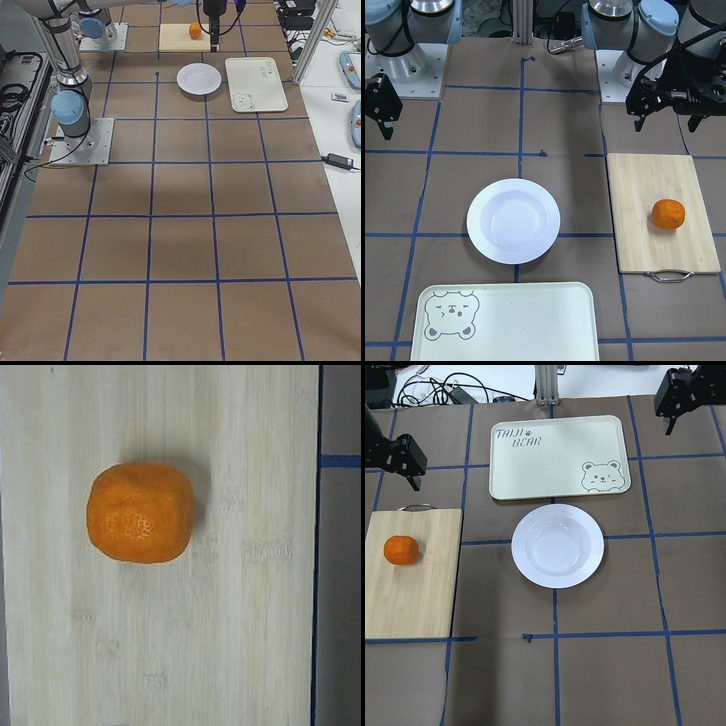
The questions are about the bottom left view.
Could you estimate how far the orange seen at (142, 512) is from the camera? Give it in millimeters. 417 millimeters.
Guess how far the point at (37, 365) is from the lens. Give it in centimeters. Estimated at 47.2 centimeters.
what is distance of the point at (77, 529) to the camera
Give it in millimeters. Depth: 489 millimeters.
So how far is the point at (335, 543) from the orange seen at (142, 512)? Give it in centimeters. My estimate is 15.4 centimeters.
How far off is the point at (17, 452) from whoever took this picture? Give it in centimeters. That's 48.7 centimeters.
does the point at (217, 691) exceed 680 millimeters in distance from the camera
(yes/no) no
